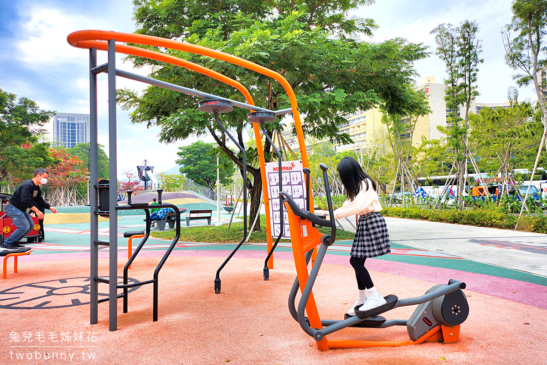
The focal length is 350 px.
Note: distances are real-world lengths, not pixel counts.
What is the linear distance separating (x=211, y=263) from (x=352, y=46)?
6565 millimetres

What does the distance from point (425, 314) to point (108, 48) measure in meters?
3.57

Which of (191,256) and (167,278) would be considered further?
(191,256)

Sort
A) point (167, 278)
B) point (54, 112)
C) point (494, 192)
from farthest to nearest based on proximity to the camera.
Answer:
1. point (494, 192)
2. point (54, 112)
3. point (167, 278)

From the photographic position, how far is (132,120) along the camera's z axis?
33.7ft

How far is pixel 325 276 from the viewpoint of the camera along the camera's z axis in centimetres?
520

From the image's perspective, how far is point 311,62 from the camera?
26.7 feet

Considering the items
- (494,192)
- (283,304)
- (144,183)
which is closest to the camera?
(283,304)

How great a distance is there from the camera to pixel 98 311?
12.2ft

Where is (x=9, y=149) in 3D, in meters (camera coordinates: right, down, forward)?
(-14.04, -1.76, 18.53)

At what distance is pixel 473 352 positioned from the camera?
2.59 metres

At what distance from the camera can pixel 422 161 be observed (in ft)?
74.0

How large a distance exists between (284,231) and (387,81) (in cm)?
514

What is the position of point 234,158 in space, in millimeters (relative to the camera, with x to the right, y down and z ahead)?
(-1120, -709, 10141)

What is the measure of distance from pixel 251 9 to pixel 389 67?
14.4ft

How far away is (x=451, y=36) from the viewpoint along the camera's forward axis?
13.7 metres

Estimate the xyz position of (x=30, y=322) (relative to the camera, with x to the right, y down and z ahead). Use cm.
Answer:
(-233, 134, 334)

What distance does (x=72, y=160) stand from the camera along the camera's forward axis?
34.4 metres

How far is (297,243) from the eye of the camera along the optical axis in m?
2.60

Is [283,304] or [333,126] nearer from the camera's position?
[283,304]

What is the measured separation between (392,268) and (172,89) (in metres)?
4.41

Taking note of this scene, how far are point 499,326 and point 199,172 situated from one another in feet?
167

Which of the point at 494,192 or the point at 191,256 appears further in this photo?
the point at 494,192
